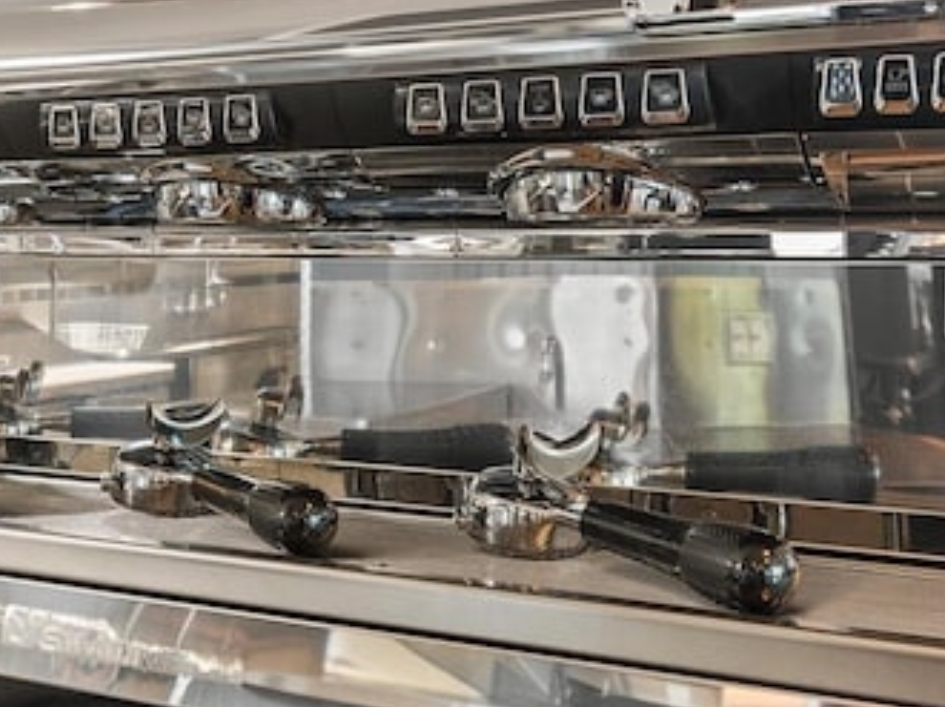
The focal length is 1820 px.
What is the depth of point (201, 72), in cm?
118.5
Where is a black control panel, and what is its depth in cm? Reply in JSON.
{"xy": [453, 113], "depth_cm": 111.5}
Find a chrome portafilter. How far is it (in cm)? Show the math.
Position in the image: (642, 536)
Edge pixels: (473, 479), (794, 582)
Apparent size = √((794 − 473)² + (582 − 479)²) = 337 px
Real size ≈ 20.7 cm
Depth = focal length × real size / apparent size = 1820 × 20.7 / 337 = 111.8 cm
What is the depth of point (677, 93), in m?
1.05
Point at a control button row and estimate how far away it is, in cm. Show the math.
Position in the image: (542, 104)
Edge pixels: (402, 110), (685, 95)
Apparent size = √((685 − 402)² + (110 − 95)²) = 283 px
Real size ≈ 17.0 cm
Depth = focal length × real size / apparent size = 1820 × 17.0 / 283 = 109.3 cm
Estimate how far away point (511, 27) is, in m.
1.08
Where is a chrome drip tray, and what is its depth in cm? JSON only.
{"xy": [493, 591], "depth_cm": 102.4}
